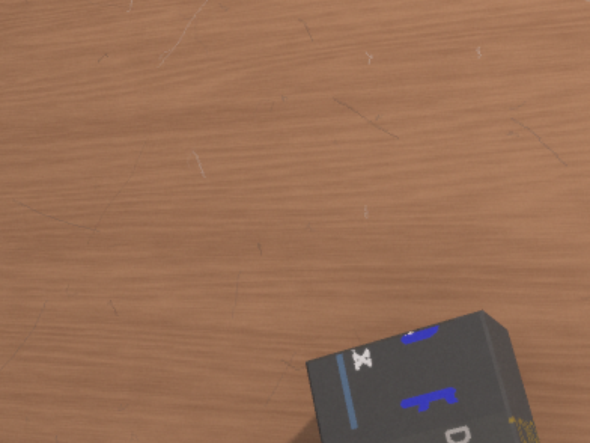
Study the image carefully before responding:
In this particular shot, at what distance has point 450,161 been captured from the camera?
0.23 metres

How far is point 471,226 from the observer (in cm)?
22.0

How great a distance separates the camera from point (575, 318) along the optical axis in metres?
0.20

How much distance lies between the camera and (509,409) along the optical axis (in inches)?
6.76

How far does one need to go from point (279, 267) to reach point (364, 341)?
3.5 centimetres

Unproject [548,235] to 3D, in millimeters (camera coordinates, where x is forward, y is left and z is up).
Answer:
(211, -66, -4)

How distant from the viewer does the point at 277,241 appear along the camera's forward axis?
0.24m

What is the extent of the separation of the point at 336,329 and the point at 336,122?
0.204 ft

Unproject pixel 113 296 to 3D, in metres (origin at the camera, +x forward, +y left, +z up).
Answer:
(0.262, 0.057, -0.024)

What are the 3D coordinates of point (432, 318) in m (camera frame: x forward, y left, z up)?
(0.218, -0.037, -0.026)

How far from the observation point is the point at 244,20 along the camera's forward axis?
269 millimetres

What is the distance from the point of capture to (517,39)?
228 mm

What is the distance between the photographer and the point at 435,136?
231 mm

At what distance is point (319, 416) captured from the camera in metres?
0.19
